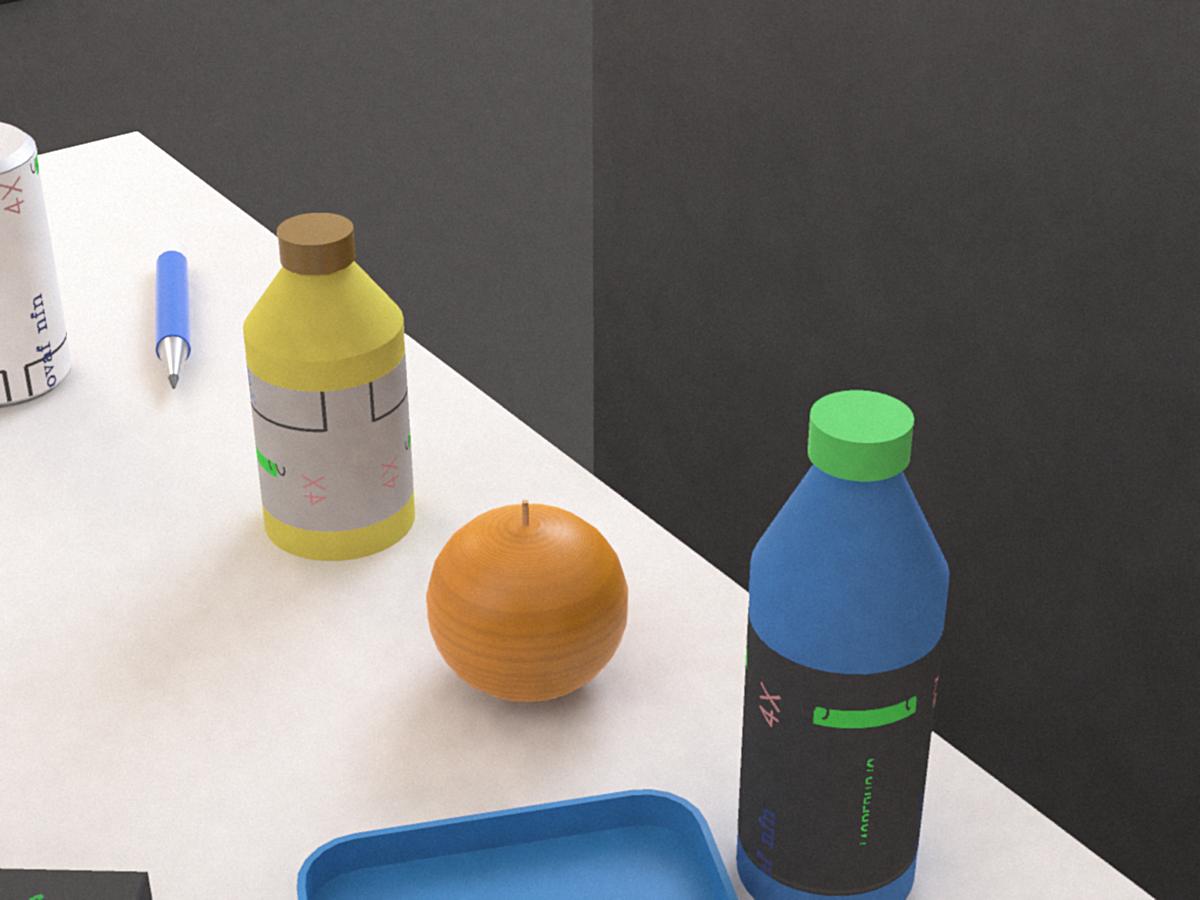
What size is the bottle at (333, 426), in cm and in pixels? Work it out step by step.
True size ≈ 14.5 cm
Opposite edges: (311, 213), (347, 559)
Size in the image = √((347 − 311)² + (559 − 213)²) = 348 px
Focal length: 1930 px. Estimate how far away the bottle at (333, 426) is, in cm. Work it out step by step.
Distance from the camera = focal length × true size ÷ size in the image = 1930 × 14.5 ÷ 348 = 80.4 cm
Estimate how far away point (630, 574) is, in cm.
79.9
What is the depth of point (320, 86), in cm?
293.6
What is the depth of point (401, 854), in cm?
65.0
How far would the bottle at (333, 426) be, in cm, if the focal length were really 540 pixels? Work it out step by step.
Distance from the camera = focal length × true size ÷ size in the image = 540 × 14.5 ÷ 348 = 22.5 cm
